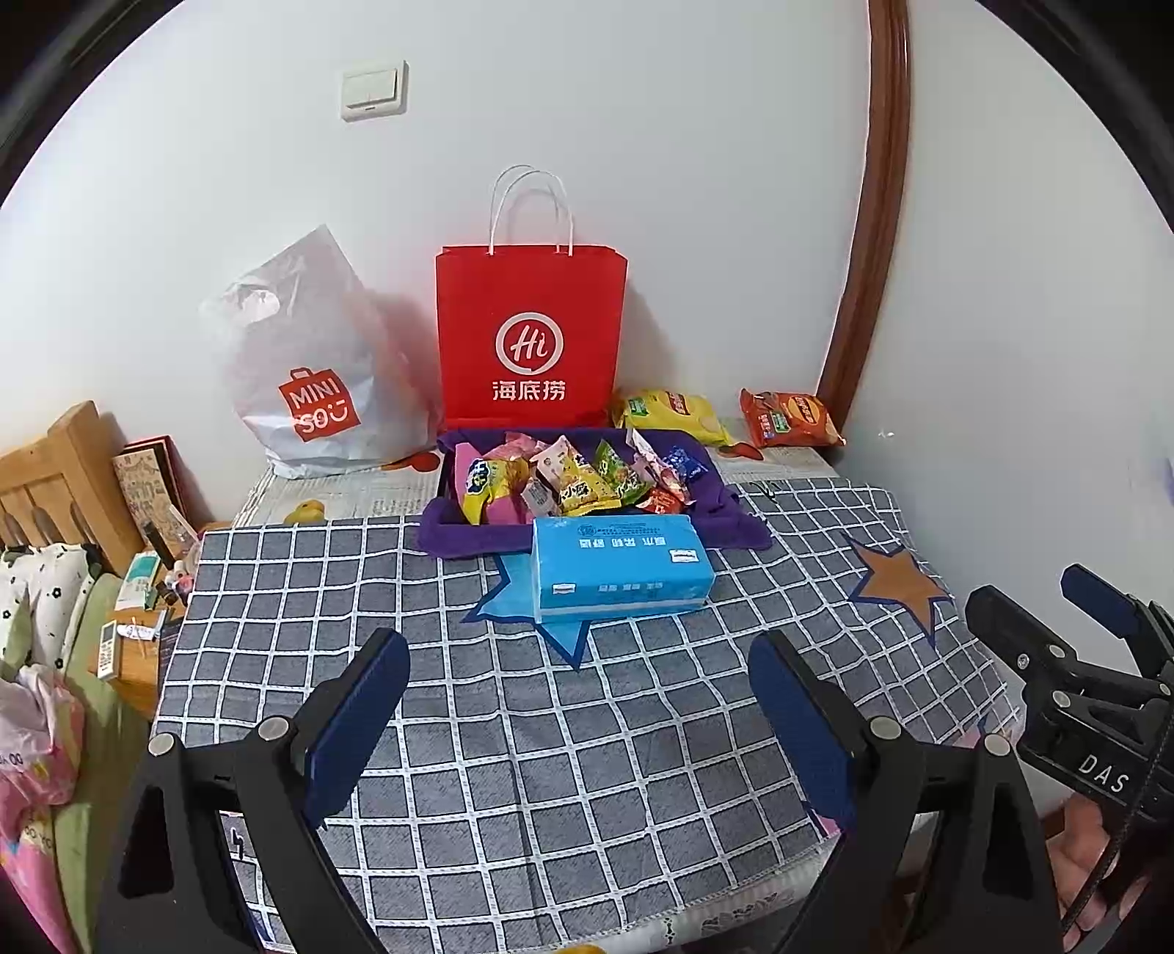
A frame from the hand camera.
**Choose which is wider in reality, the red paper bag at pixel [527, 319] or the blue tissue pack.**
the red paper bag

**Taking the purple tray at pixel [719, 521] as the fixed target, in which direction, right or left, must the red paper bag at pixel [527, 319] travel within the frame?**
right

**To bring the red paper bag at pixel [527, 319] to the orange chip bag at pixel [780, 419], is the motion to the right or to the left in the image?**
right

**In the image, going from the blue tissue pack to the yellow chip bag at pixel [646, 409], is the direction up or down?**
up

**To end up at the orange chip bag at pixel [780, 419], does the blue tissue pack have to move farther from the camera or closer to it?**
farther

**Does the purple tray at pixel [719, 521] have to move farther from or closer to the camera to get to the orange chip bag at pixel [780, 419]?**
farther

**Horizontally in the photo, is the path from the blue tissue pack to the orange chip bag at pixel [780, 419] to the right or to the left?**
right

